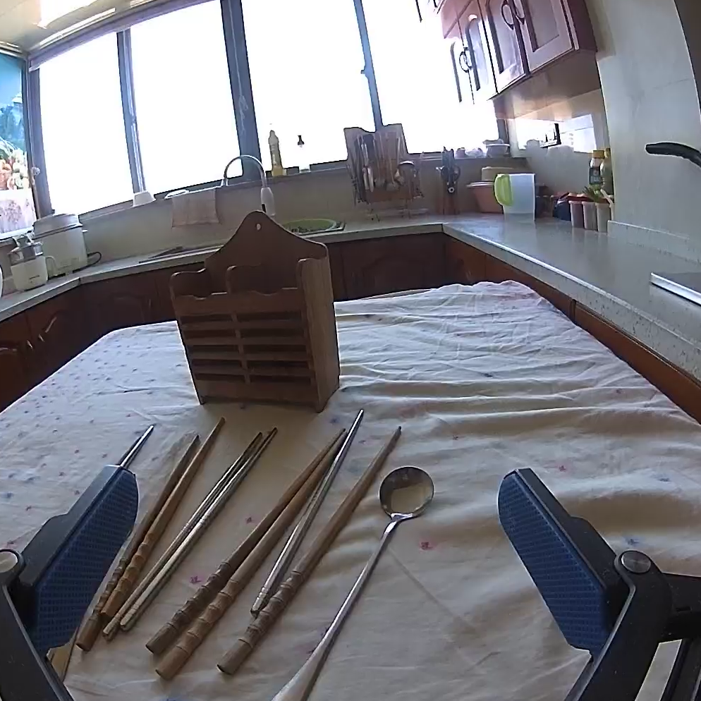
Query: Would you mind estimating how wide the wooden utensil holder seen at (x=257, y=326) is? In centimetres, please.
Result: Something like 15.6 cm.
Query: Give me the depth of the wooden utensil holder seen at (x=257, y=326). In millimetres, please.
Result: The wooden utensil holder seen at (x=257, y=326) sits about 394 mm away.
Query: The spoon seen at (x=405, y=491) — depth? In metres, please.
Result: 0.256 m from the camera.
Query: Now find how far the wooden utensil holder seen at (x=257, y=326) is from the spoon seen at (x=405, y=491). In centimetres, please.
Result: About 20.7 cm.
